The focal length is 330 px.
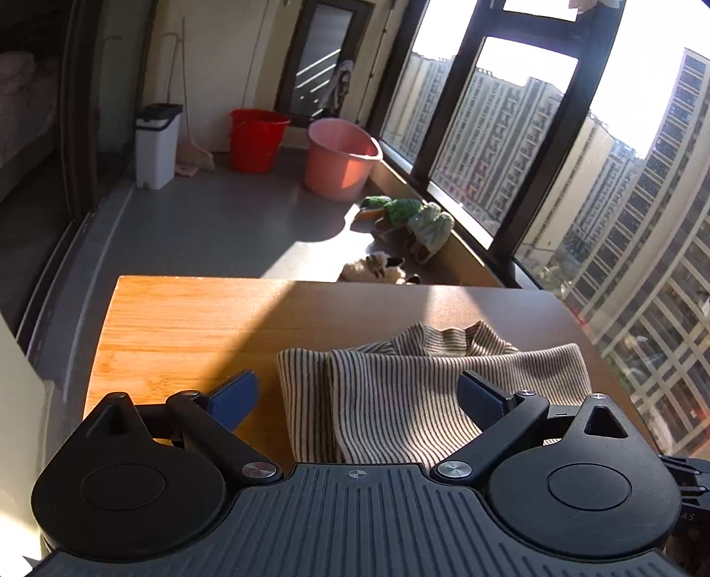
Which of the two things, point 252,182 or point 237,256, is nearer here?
point 237,256

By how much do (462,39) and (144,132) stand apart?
1.544m

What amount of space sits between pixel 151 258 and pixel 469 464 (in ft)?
3.995

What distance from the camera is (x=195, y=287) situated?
0.891 ft

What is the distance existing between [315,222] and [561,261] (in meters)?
1.058

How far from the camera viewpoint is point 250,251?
3.955 ft

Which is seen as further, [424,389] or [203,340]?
[203,340]

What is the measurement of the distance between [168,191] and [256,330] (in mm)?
1464

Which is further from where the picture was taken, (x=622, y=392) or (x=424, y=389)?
(x=622, y=392)

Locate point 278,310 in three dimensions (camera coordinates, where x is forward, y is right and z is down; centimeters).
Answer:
(28.3, -6.6, 1.4)

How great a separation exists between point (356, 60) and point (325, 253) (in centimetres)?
136.5

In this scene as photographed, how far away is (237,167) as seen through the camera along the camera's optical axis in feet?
5.571

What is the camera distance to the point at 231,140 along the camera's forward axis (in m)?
1.608

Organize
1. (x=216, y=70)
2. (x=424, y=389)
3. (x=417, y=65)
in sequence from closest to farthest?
(x=424, y=389)
(x=216, y=70)
(x=417, y=65)

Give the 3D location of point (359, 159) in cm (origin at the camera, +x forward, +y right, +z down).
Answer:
(156.8, 2.4, -67.2)

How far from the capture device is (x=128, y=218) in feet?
3.659

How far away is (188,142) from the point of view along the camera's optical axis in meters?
1.509

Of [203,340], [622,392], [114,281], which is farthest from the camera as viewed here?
[114,281]

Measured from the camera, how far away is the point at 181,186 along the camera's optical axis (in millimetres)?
1426

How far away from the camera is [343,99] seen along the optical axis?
1869 millimetres

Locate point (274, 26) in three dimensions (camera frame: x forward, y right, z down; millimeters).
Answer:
(1412, -465, -1541)

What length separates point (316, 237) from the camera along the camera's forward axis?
140.2 centimetres

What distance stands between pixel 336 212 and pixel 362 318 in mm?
1382
